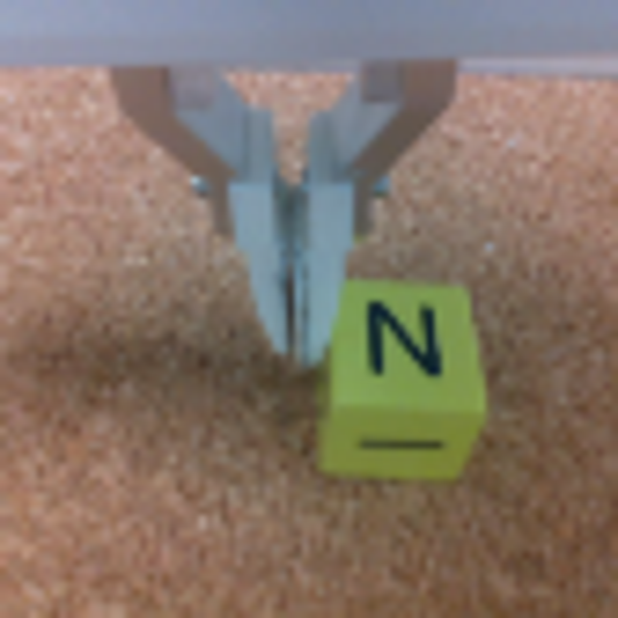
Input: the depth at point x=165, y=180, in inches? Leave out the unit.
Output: 9.8
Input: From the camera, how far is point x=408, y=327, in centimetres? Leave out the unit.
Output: 17.9
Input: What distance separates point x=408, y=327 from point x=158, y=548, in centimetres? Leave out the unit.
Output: 7.6
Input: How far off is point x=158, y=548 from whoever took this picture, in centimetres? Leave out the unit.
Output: 17.8
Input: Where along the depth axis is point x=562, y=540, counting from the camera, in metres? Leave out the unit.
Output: 0.188
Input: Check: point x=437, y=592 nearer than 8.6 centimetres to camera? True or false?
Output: False
